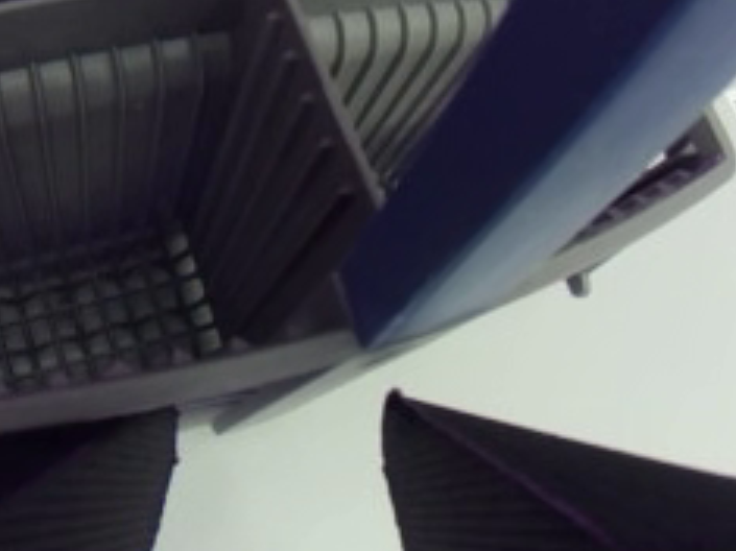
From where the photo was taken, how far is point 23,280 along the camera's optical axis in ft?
0.563

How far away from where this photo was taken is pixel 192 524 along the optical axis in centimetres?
17.9

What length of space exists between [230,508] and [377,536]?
4.3cm

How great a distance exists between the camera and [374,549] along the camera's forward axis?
19.4 cm

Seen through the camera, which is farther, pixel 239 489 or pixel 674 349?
pixel 674 349

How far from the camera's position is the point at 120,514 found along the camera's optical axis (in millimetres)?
102

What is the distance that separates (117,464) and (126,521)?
0.015m

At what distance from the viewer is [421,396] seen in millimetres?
216

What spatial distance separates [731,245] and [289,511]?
0.714 feet

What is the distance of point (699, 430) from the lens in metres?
0.247

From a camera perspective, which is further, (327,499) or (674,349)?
(674,349)

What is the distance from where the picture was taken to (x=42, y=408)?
89 millimetres

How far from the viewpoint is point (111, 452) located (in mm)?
93

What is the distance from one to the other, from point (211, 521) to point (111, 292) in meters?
0.068

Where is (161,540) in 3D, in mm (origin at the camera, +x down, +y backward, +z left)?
(71, -175, 53)

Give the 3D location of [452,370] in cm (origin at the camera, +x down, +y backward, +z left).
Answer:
(3.0, -22.0, -2.6)

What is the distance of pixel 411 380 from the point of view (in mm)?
214

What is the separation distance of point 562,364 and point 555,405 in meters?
0.014

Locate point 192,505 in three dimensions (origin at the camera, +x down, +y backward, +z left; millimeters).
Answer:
(63, -181, 46)
